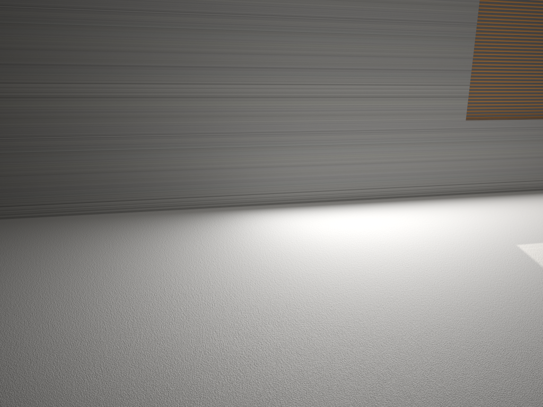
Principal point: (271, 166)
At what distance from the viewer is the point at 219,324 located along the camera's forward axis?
6.91ft

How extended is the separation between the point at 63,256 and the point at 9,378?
1092mm

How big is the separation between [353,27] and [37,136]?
8.02ft

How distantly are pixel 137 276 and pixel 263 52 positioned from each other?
1853 millimetres

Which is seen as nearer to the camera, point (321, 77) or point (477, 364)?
point (477, 364)

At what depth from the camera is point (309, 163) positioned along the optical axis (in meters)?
3.78

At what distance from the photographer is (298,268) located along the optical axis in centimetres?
267

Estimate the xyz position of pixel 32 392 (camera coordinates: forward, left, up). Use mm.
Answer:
(1666, 851, -807)

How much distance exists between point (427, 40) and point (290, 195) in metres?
1.66

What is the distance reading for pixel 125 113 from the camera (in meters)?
3.38

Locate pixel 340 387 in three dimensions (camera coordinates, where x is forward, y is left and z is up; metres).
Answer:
(1.72, -0.25, -0.81)

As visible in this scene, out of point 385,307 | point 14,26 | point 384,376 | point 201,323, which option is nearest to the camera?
point 384,376

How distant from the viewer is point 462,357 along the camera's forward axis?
1.91 metres

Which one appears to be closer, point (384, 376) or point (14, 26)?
point (384, 376)

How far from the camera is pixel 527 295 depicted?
2412 mm

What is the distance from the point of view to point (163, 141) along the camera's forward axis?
348 centimetres

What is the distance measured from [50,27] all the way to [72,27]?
0.14 metres

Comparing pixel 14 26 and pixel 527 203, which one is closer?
pixel 14 26

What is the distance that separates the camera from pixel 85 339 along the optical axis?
6.48 ft

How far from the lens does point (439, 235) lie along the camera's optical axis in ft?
10.5

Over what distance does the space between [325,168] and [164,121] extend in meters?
1.33

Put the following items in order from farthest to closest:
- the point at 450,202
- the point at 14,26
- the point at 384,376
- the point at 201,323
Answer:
the point at 450,202 > the point at 14,26 > the point at 201,323 > the point at 384,376

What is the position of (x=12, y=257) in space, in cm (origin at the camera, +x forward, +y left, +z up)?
(274, 151, -54)
